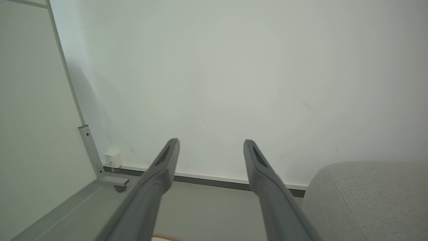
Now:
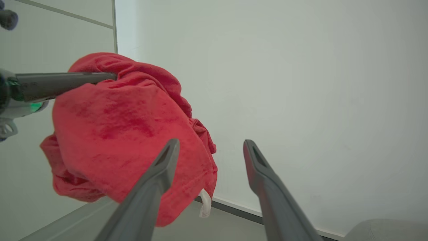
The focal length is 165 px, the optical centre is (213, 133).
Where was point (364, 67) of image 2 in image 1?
[312, 28]
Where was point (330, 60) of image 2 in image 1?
[280, 23]
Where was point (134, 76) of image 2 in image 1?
moved
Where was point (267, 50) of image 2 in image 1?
[219, 17]
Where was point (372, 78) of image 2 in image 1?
[320, 38]
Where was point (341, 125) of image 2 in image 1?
[295, 87]
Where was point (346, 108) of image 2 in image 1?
[299, 71]
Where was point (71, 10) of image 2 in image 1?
out of view
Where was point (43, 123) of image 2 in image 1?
out of view
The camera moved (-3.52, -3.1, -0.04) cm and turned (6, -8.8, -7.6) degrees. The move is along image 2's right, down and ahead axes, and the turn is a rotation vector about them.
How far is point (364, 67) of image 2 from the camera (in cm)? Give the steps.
Same point in image 1: (312, 28)
Lens distortion: too large to triangulate
Depth: about 49.1 cm
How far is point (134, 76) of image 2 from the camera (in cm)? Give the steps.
Same point in image 1: it moved, so can't triangulate
Depth: about 16.7 cm
